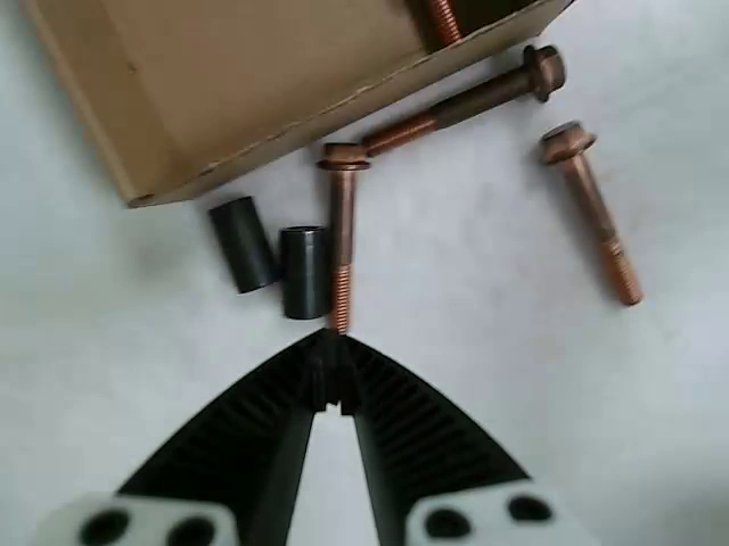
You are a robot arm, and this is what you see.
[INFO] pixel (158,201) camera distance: 16.9 centimetres.
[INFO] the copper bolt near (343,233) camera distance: 20.2 centimetres.
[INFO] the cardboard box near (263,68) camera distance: 20.1 centimetres.
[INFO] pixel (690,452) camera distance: 22.2 centimetres.
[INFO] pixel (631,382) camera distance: 21.8 centimetres.
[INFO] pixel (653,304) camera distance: 21.3 centimetres.
